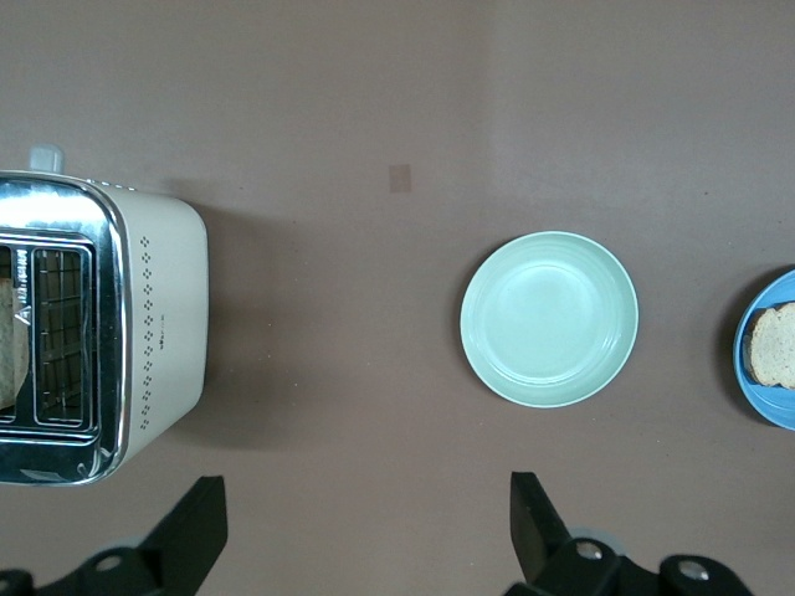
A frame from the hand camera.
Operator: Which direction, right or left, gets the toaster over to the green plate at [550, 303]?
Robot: right
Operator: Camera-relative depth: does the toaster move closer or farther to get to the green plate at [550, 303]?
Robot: farther
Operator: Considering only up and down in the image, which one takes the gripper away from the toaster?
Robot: down
